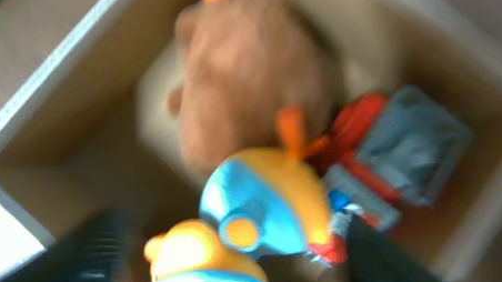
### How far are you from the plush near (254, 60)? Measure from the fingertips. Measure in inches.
3.6 in

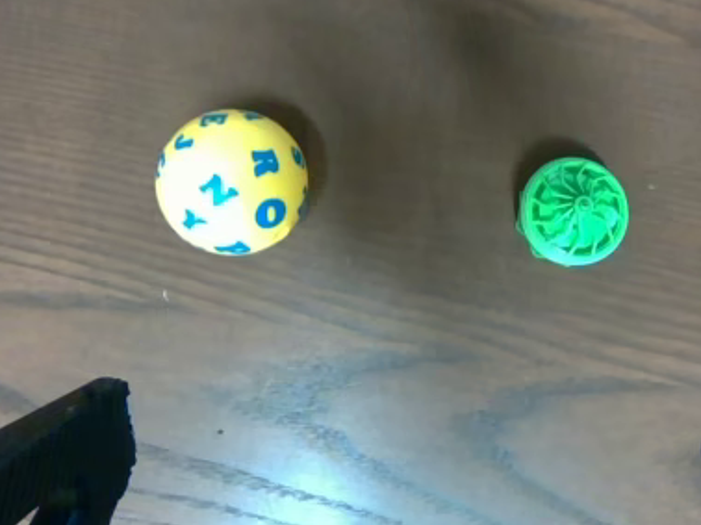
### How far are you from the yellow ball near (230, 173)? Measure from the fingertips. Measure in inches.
6.7 in

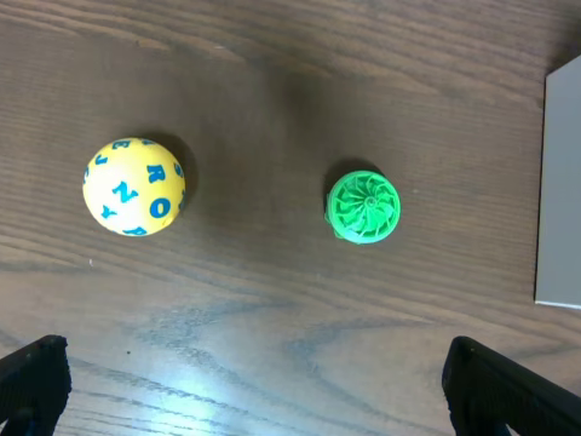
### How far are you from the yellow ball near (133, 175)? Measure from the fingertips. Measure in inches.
6.7 in

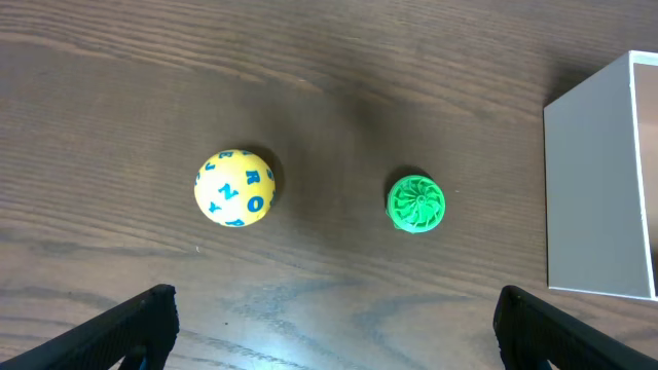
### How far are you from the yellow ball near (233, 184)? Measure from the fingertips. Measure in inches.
7.1 in

